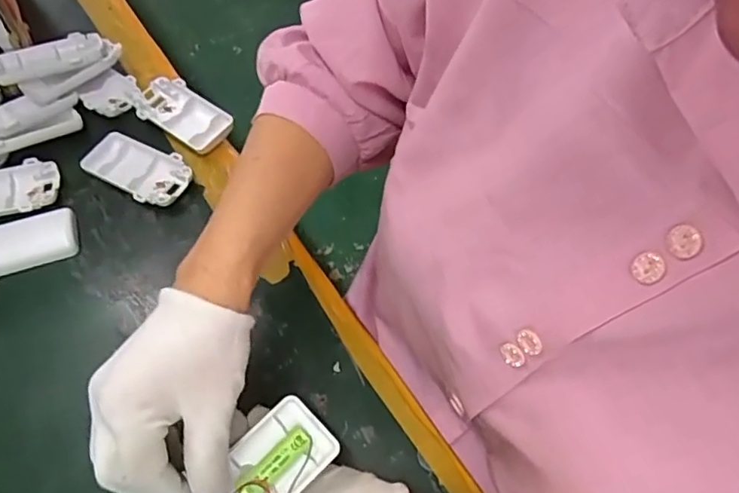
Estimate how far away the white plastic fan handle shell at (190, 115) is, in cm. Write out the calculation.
Opposite edges: (145, 89), (225, 138)
Actual span: about 8.4 cm
Span in the image = sqrt((225 - 145)^2 + (138 - 89)^2) = 94 px
Focal length: about 570 px
Distance = focal length * actual span / span in the image = 570 * 8.4 / 94 = 50.9 cm
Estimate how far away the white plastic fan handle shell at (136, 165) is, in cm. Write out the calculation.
Opposite edges: (98, 143), (183, 192)
Actual span: about 8.4 cm
Span in the image = sqrt((183 - 98)^2 + (192 - 143)^2) = 98 px
Distance = focal length * actual span / span in the image = 570 * 8.4 / 98 = 48.9 cm
